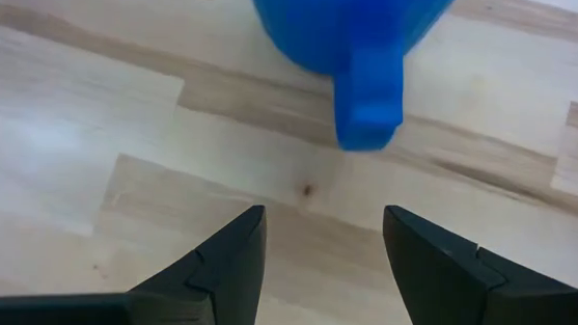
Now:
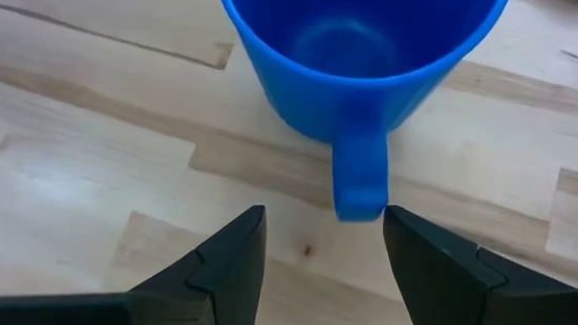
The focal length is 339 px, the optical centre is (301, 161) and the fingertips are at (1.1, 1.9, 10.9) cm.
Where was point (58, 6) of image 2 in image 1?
out of view
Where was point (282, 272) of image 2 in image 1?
[283, 216]
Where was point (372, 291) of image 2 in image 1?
[374, 229]
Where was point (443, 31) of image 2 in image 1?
out of view
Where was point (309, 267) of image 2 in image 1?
[310, 207]
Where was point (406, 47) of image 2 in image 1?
out of view
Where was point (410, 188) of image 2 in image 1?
[416, 125]
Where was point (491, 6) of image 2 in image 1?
out of view
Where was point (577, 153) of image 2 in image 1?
out of view
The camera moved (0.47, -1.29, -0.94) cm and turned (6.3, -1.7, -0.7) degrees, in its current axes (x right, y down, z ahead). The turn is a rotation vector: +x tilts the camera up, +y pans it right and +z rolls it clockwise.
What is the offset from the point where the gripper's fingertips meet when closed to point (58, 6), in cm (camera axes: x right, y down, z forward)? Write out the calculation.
In image 1: out of view, so can't triangulate
Depth ≈ 20.4 cm
Right of the camera ≈ -14.9 cm
Down from the camera ≈ -9.5 cm
From the fingertips = (right, down, depth) - fingertips = (-14.9, -9.5, 20.4) - (1.1, 1.9, 10.9) = (-16.0, -11.4, 9.5) cm
Between the fingers? no
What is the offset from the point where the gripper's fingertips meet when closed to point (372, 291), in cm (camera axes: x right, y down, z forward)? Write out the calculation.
In image 1: (374, 229)
Lens distortion: small
Without the rotation = (374, 229) rotated by (-6.3, 1.7, 0.7) degrees = (386, 270)
Parallax in y = 270 - 291 = -21 px
Pixels from centre = 270 - 161 = 109 px
Depth = (focal length · move down - pixels from centre · move ahead) / parallax = (339 · (-1.29) - 109 · (-0.94)) / (-21) = (-437.31 - (-102.46)) / (-21) = -334.85 / (-21) = 15.9 cm
Right of the camera = (x - centre x) · depth / focal length = (372 - 301) · 15.9 / 339 = 3.3 cm
Down from the camera = (y - centre y) · depth / focal length = (291 - 161) · 15.9 / 339 = 6.1 cm
From the fingertips = (right, down, depth) - fingertips = (3.3, 6.1, 15.9) - (1.1, 1.9, 10.9) = (2.2, 4.2, 5.0) cm
Between the fingers? no
